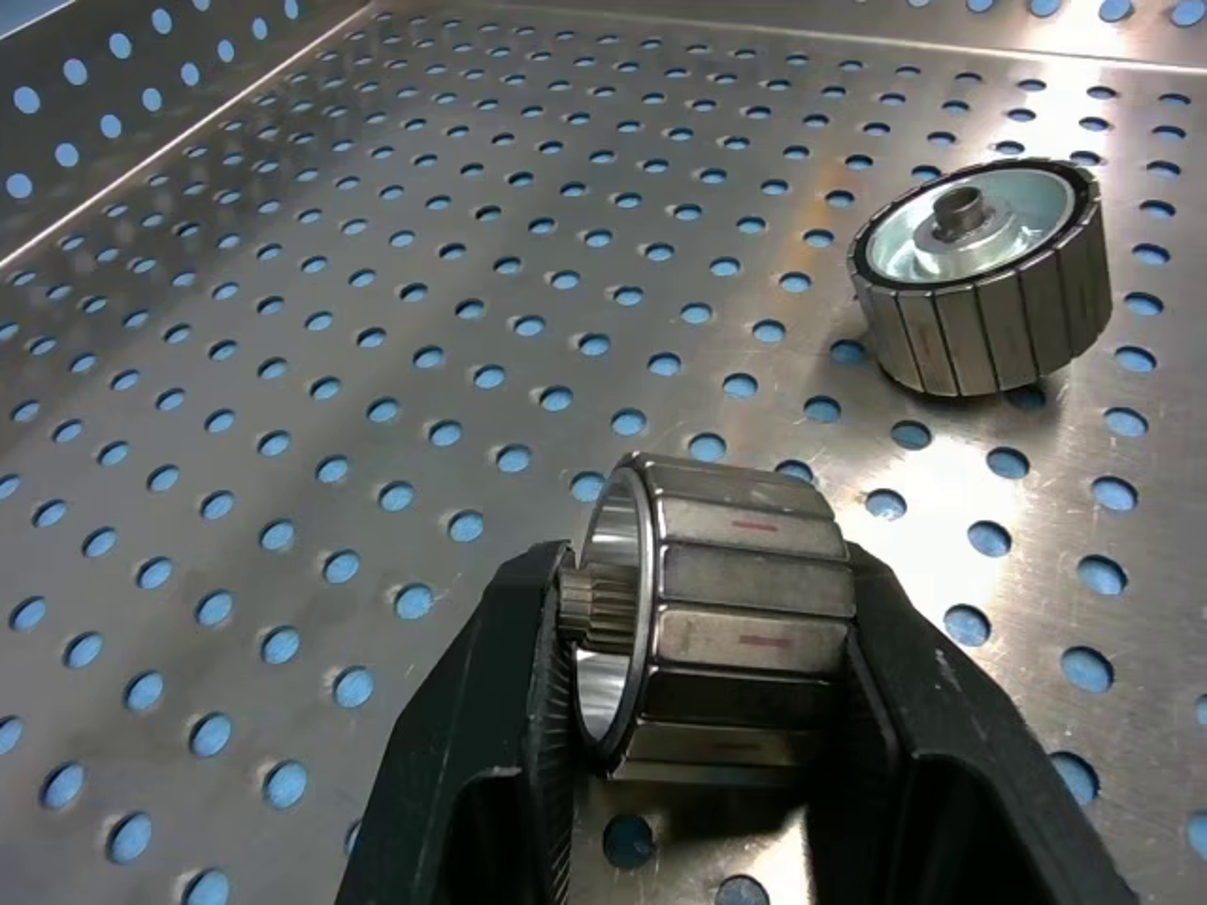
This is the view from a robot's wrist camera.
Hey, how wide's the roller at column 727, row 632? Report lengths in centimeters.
3.1 cm
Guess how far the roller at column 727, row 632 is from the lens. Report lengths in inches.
2.9 in
